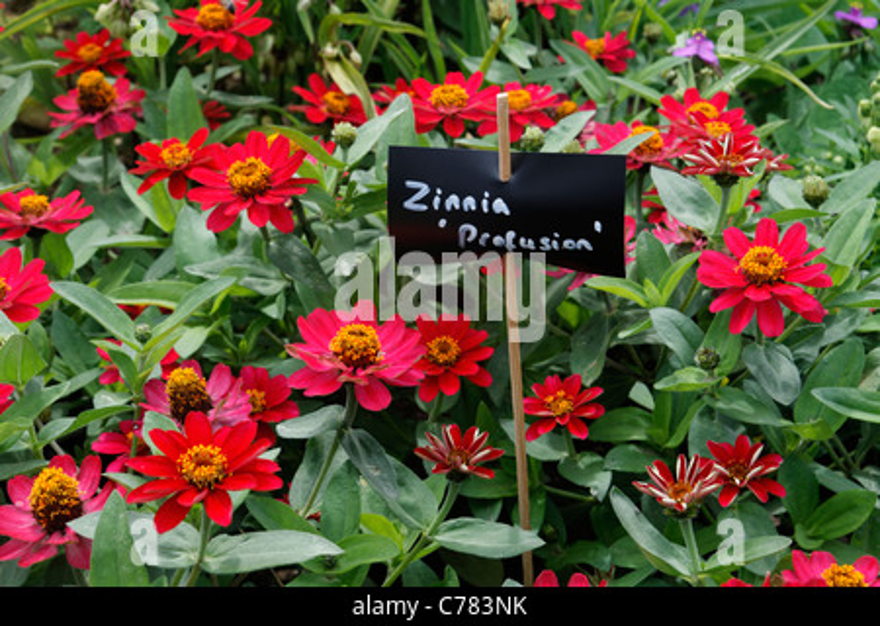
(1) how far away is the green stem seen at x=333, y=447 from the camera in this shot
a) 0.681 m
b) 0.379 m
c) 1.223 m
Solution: a)
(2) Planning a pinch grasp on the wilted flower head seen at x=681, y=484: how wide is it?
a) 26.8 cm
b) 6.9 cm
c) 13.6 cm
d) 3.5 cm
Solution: d)
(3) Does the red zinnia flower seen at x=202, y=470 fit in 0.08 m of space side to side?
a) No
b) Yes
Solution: b)
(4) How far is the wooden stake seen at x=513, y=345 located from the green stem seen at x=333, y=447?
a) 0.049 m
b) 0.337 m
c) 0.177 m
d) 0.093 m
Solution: d)
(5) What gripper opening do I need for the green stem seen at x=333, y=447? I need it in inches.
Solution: 0.1 in.
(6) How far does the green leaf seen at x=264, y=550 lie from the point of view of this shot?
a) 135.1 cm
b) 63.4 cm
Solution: b)
